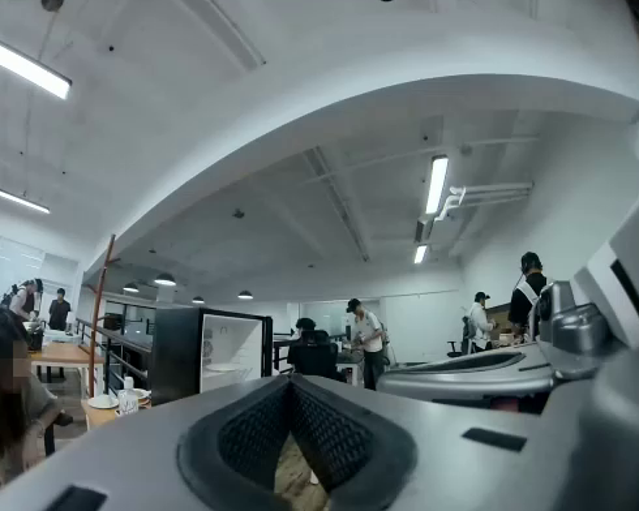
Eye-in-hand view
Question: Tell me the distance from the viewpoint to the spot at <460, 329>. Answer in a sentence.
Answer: The spot at <460, 329> lies at roughly 4.9 metres from the camera.

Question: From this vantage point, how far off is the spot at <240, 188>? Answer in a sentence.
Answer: The spot at <240, 188> sits 2.9 metres from the camera.

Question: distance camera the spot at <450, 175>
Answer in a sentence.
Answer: The spot at <450, 175> lies at roughly 2.6 metres from the camera.

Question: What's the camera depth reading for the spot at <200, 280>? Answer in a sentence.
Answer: The scene depth at the spot at <200, 280> is 5.2 metres.

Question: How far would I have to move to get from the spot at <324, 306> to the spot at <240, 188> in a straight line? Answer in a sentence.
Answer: From the spot at <324, 306> to the spot at <240, 188> it is 4.0 metres.

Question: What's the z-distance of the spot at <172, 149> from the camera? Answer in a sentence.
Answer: The distance from the camera to the spot at <172, 149> is 1.8 metres.

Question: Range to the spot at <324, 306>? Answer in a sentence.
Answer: The distance between the lens and the spot at <324, 306> is 5.6 metres.

